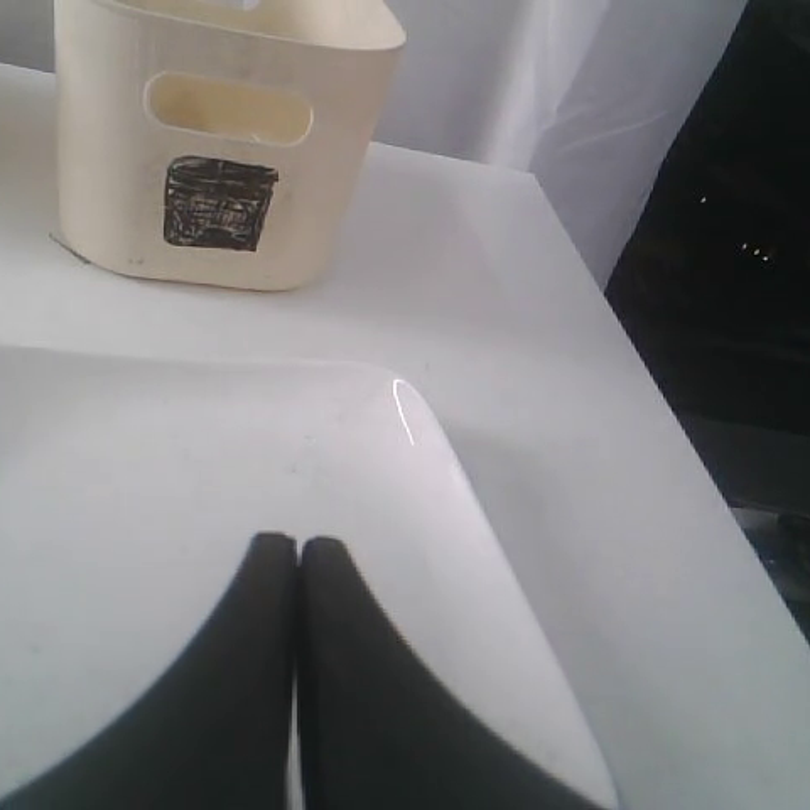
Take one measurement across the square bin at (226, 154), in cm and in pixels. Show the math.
Real size ≈ 16.1 cm
Edges: (58, 145), (367, 145)
Apparent size = 367 − 58 = 309 px
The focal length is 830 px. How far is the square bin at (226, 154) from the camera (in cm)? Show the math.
Depth = focal length × real size ÷ apparent size = 830 × 16.1 ÷ 309 = 43.2 cm
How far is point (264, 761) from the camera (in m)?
0.07
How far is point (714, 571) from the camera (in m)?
0.40
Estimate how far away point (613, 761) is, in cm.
30.3
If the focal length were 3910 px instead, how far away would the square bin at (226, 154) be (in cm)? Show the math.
Depth = focal length × real size ÷ apparent size = 3910 × 16.1 ÷ 309 = 203.7 cm
